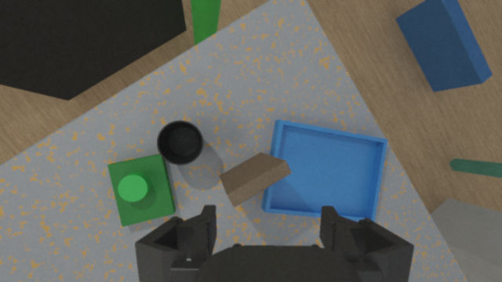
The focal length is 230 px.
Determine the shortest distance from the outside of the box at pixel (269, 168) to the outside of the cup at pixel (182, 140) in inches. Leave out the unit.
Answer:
1.5
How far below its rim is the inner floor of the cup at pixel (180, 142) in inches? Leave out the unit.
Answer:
1.6
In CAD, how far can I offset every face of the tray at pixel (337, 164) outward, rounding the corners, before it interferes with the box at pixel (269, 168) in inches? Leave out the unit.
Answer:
0.2
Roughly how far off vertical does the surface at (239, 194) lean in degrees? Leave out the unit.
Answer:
89
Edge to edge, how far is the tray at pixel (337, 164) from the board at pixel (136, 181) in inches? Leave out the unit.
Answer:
4.2
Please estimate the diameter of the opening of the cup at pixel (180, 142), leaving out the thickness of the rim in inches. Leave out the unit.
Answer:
1.7
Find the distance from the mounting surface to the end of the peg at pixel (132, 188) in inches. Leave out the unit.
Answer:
0.6
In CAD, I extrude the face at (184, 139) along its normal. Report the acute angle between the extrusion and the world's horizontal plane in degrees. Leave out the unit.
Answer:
90
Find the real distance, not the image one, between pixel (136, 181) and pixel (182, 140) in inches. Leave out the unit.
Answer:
2.6
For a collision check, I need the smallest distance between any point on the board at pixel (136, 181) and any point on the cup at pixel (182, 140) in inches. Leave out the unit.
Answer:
0.3
